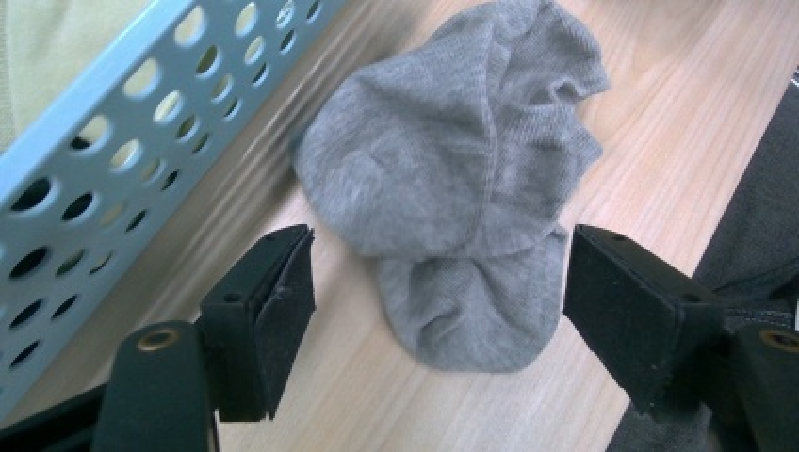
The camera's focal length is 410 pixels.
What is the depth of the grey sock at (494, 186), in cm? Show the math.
Actual span ≈ 10.1 cm
Edges: (408, 52), (558, 285)
Span in pixels = sqrt((558 - 408)^2 + (285 - 52)^2) = 277 px
Distance from the camera = focal length * actual span / span in pixels = 410 * 10.1 / 277 = 14.9 cm
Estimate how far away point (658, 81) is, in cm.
19.2
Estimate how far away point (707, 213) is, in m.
0.186
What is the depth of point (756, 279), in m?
0.293
